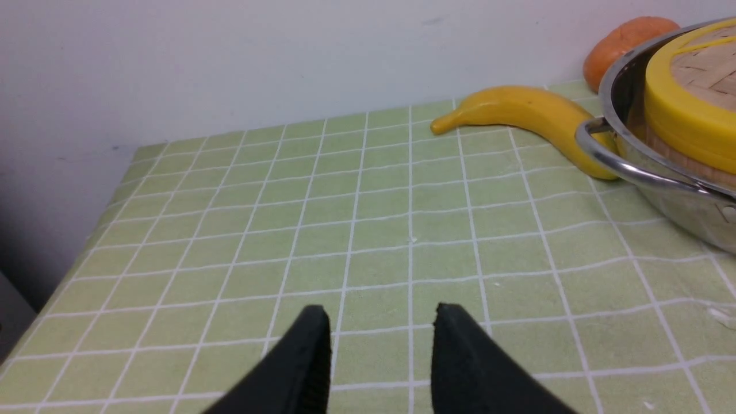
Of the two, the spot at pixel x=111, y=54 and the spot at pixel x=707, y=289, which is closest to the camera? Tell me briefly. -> It's the spot at pixel x=707, y=289.
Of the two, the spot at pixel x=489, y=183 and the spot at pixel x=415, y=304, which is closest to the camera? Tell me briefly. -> It's the spot at pixel x=415, y=304.
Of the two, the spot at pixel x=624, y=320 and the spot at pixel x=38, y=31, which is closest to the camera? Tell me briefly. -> It's the spot at pixel x=624, y=320.
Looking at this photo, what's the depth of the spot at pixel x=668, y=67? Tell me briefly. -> Around 35.0 cm.
